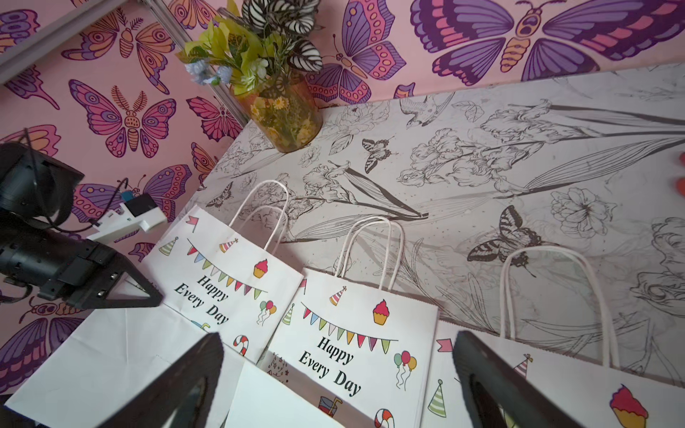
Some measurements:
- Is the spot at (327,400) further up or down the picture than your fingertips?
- down
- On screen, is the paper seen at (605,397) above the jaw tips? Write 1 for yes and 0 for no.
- 0
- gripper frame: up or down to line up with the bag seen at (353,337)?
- down
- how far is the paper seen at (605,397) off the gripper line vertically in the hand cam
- 12.8 cm down
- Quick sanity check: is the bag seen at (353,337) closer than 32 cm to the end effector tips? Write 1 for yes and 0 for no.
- 1
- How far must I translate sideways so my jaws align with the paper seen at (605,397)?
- 21.8 cm right
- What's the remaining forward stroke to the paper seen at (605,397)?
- approximately 5.1 cm
